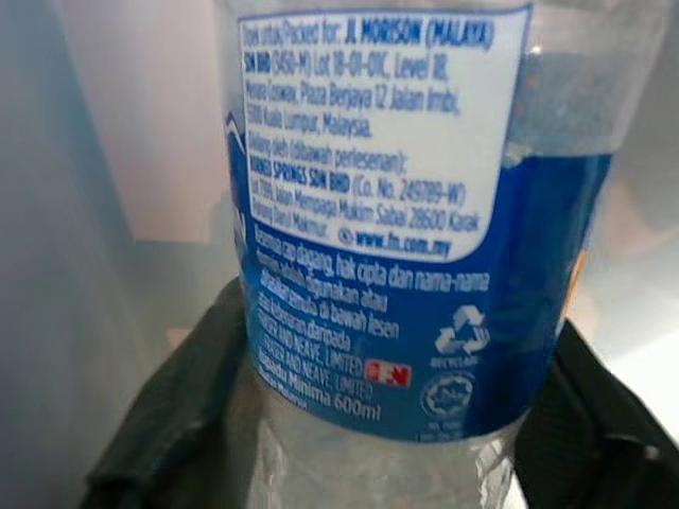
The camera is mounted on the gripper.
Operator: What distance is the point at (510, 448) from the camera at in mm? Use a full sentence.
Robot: The photo places the point at (510, 448) at a depth of 73 millimetres.
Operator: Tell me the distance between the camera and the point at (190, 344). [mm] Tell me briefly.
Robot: The point at (190, 344) sits 70 millimetres from the camera.
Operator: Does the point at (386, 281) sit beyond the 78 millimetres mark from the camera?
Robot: nope
